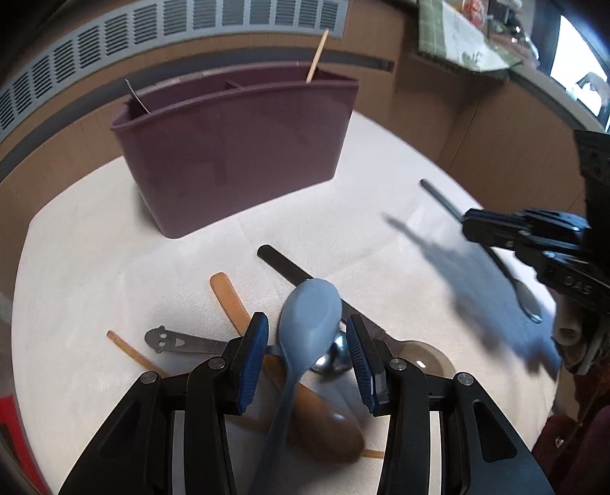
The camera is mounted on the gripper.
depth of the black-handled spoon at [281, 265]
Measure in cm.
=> 16.3 centimetres, roughly.
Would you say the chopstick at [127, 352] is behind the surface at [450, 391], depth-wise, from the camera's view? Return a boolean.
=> True
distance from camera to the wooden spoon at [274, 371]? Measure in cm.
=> About 11.8 centimetres.
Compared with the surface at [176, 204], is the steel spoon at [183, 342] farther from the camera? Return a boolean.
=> False
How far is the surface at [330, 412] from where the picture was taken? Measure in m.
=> Roughly 0.104 metres.
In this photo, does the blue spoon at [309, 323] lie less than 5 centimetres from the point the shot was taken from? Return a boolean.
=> False
